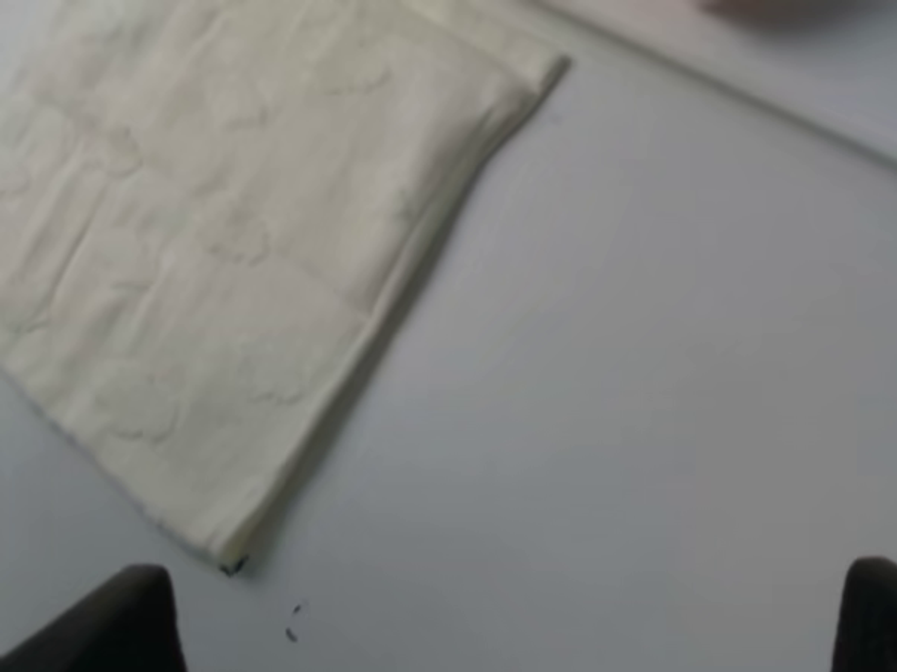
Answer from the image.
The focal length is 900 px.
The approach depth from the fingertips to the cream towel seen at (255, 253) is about 0.261 m.
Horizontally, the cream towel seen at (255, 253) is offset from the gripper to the left.
